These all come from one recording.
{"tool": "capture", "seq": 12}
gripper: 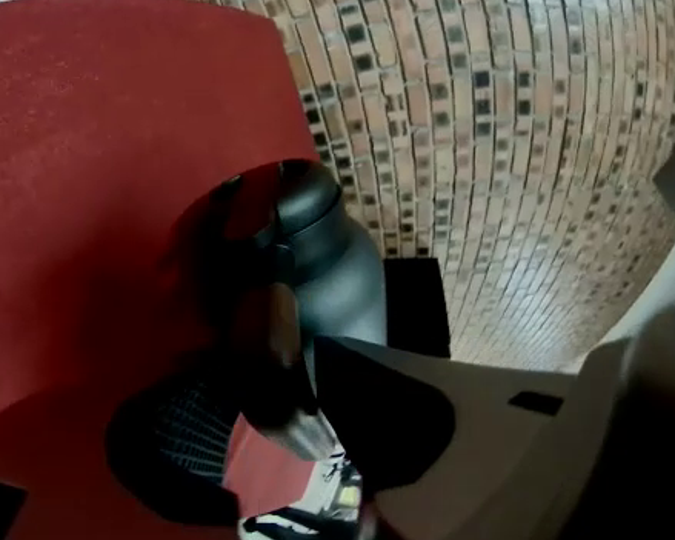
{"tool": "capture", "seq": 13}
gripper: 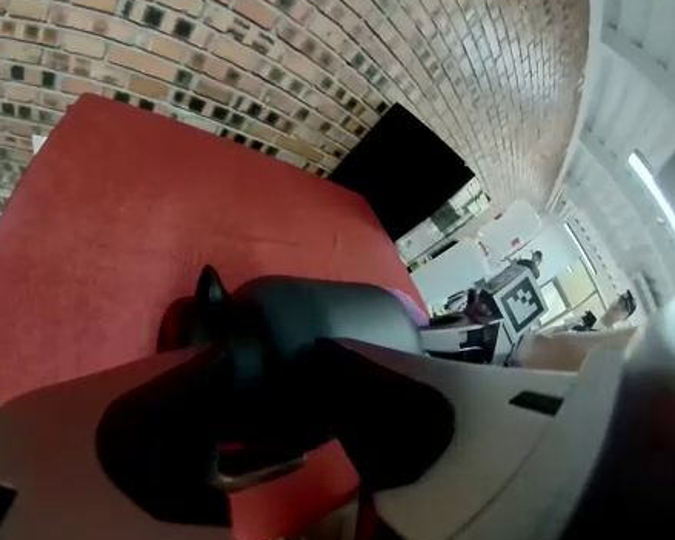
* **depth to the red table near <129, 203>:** 7.5 in
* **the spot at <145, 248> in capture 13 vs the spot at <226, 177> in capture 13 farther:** the spot at <226, 177> in capture 13
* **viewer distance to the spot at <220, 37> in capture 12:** 5.8 in
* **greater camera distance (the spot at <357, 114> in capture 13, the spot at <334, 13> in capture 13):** the spot at <357, 114> in capture 13
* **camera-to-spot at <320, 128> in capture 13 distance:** 28.8 in
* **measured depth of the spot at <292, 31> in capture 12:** 15.8 in
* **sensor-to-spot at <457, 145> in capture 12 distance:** 24.0 in
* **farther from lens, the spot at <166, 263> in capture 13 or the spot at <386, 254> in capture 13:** the spot at <386, 254> in capture 13
